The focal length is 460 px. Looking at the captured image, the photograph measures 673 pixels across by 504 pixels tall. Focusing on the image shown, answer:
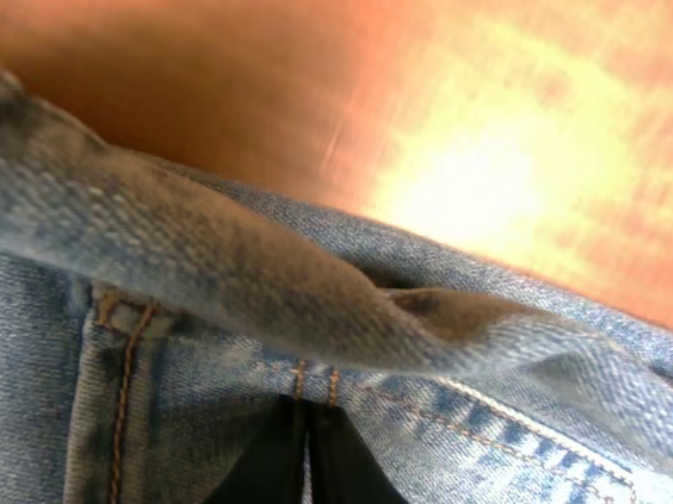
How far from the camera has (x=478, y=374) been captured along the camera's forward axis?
10.3 centimetres

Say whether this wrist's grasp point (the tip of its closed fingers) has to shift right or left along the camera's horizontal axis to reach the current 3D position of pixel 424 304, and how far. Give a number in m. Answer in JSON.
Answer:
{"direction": "right", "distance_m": 0.026}

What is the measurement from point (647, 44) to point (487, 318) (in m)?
0.066

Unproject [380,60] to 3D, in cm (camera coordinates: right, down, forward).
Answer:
(0.9, -3.9, 9.4)

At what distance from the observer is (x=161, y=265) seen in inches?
3.56

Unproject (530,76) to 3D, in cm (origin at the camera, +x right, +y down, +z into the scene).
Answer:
(4.0, -3.7, 9.7)

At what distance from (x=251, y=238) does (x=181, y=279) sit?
17mm

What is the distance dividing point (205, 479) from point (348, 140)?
0.083 m

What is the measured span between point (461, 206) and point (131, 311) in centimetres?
7.5

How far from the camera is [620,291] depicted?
10.5 cm

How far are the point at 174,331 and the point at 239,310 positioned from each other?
0.017 metres

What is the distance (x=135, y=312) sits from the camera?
9.7cm

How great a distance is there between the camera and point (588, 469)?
115mm

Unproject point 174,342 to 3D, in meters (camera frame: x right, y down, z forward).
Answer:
(-0.036, 0.020, 0.099)

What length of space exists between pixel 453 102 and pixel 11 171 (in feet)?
0.295

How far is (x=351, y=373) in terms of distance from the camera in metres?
0.102

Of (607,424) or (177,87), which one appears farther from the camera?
(607,424)

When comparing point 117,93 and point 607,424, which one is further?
point 607,424

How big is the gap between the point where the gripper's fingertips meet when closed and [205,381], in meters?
0.024

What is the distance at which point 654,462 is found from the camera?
115 millimetres

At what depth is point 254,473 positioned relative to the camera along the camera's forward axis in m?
0.060

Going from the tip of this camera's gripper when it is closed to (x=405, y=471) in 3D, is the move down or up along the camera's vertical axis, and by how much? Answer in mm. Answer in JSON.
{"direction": "down", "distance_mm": 19}

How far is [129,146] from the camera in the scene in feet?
0.301

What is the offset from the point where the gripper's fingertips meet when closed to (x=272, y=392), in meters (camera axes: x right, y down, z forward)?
(-0.008, -0.002, 0.007)
